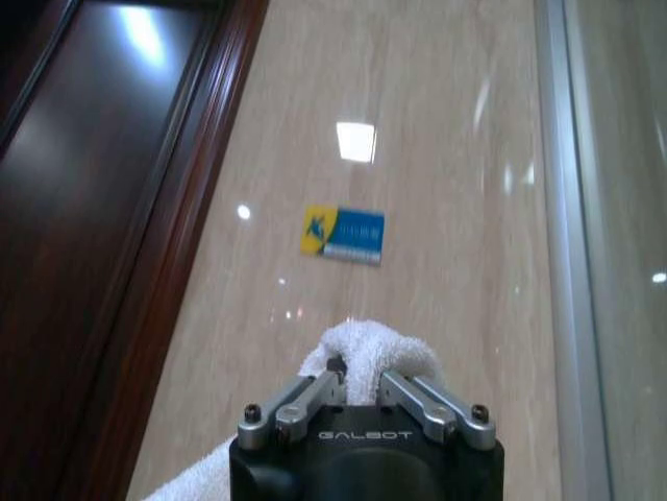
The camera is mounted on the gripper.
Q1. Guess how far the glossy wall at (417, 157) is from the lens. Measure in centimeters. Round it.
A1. The camera is 55 centimeters from the glossy wall at (417, 157).

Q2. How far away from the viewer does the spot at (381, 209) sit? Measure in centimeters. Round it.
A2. Close to 53 centimeters.

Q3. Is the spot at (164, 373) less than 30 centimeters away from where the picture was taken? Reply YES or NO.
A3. NO

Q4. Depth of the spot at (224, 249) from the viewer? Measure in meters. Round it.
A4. 0.54 meters.

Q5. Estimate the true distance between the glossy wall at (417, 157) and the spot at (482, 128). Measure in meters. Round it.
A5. Roughly 0.11 meters in a straight line.

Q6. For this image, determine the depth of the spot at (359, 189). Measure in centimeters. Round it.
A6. Depth: 55 centimeters.

